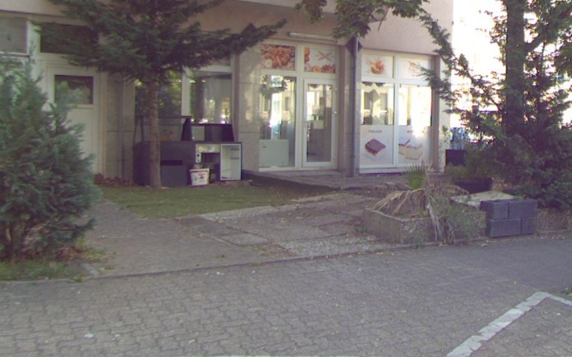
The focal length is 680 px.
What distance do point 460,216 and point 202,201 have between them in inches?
186

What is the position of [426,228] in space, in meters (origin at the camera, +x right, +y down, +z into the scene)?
(1.58, 0.55, 7.66)

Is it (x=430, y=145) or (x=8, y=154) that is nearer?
(x=8, y=154)

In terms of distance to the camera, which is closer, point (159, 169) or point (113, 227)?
point (113, 227)

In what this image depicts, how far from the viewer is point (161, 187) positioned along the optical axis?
1286cm

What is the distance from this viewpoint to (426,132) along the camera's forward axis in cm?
1838

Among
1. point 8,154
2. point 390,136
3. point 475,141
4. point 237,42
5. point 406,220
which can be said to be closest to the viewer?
point 8,154

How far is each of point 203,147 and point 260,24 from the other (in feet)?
8.98

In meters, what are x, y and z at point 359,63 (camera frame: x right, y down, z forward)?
(1.84, -2.76, 16.86)

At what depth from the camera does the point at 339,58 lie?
16825mm

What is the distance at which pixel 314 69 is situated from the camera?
54.3ft

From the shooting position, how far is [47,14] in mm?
13647

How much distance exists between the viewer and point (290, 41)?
52.9 feet

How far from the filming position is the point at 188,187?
13392mm

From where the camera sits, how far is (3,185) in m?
6.41

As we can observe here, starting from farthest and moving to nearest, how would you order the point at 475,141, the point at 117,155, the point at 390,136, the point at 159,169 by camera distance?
the point at 390,136
the point at 117,155
the point at 159,169
the point at 475,141

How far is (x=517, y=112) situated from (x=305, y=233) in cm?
316

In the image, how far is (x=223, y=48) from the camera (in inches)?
494

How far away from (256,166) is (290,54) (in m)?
2.69

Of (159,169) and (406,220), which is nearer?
(406,220)

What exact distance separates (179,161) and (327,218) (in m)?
6.36

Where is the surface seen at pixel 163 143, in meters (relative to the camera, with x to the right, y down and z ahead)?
(-2.32, -0.68, 13.83)

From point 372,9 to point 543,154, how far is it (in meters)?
2.78
